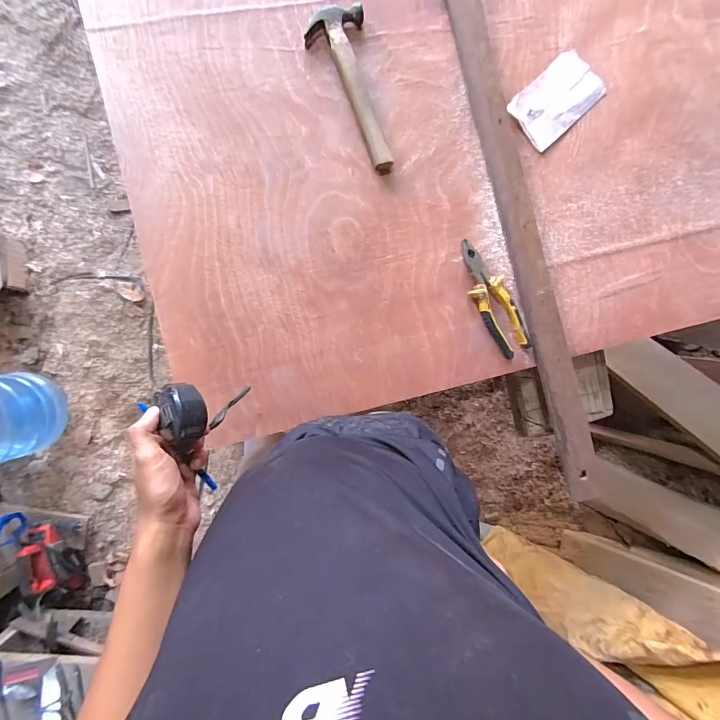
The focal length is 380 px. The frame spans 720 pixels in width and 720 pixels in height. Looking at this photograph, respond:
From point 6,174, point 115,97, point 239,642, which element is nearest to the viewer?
point 239,642

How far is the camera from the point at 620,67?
26.13 inches

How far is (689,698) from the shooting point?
2.913ft

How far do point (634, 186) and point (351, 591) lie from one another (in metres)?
0.78

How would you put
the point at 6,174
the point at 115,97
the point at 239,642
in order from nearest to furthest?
the point at 239,642
the point at 115,97
the point at 6,174

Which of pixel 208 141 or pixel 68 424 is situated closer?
pixel 208 141

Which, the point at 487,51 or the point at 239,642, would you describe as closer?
the point at 239,642

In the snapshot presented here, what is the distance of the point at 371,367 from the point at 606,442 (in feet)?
3.34

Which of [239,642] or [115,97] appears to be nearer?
[239,642]

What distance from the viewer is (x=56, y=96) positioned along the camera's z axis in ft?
4.18

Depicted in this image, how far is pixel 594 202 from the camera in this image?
65.4 cm

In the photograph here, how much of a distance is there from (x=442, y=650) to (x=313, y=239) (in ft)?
1.81

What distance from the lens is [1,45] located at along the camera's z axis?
1262mm

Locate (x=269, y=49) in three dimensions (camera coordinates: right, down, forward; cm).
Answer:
(-14.3, -49.2, 60.8)

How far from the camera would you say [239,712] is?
17.8 cm

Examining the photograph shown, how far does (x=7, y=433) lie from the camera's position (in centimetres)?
113.1

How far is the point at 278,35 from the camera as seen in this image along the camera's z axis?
60.8cm

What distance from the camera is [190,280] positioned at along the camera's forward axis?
1.964ft

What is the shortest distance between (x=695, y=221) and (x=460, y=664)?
2.677 ft

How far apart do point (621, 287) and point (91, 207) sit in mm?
1571

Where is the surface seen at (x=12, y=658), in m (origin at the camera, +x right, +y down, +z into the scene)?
(-0.985, 0.846, 1.088)

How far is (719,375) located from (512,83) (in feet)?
3.57

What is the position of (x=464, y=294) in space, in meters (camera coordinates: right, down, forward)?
(0.172, -0.108, 0.631)
